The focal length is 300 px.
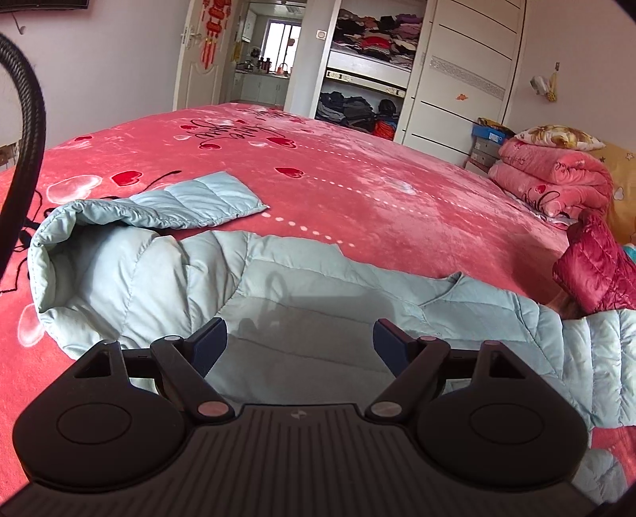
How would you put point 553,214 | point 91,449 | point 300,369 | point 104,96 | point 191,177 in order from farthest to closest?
point 104,96
point 553,214
point 191,177
point 300,369
point 91,449

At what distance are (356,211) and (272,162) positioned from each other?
20.8 centimetres

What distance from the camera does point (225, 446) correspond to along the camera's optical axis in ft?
0.160

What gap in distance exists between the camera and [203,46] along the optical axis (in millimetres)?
2036

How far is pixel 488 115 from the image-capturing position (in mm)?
1982

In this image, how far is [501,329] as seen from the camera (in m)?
0.245

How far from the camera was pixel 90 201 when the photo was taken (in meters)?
0.179

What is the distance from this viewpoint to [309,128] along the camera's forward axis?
1095 mm

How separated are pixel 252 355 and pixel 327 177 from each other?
1.419 feet

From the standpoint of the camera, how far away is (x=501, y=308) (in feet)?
0.902

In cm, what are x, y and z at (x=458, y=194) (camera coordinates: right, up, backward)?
(42.4, 15.7, -71.9)

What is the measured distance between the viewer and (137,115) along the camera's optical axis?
1.733 meters

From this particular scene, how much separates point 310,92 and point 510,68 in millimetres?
1836

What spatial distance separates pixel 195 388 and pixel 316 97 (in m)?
2.481

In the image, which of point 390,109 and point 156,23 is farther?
point 390,109

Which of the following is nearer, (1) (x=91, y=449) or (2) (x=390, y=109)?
(1) (x=91, y=449)

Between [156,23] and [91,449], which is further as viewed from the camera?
[156,23]

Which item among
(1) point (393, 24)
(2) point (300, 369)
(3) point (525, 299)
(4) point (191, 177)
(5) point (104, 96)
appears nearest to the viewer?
(2) point (300, 369)

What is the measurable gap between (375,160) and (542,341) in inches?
25.56

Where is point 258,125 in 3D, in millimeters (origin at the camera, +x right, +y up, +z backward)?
(-141, 395, -861)

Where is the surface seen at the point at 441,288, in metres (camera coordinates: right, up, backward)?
(0.149, -0.039, -0.291)

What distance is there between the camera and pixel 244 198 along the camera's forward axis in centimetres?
36.0

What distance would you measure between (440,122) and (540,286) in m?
2.193
